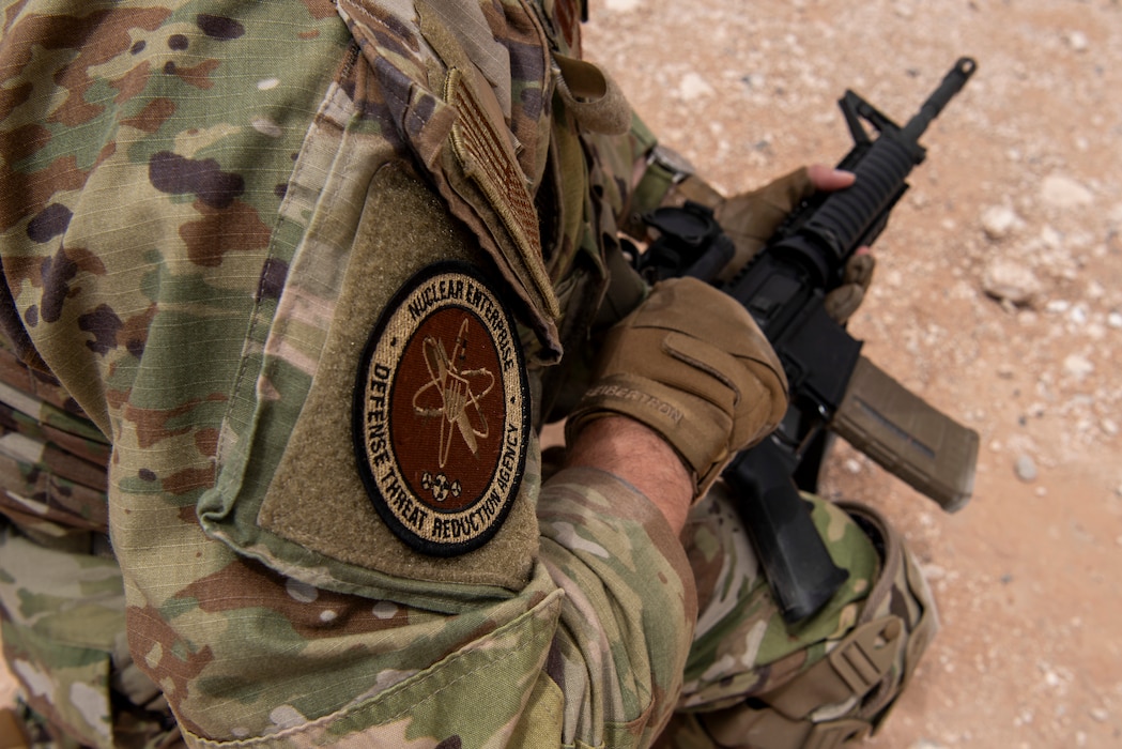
For this image, determine the depth of the rifle barrel at x=939, y=98. Don't use digits.
ninety-one centimetres
Quick one: depth of the tan tactical glove at x=689, y=376? Don't use digits.
fifty-nine centimetres
Would a 16 centimetres slot accommodate the tan tactical glove at x=689, y=376 widthwise?
yes
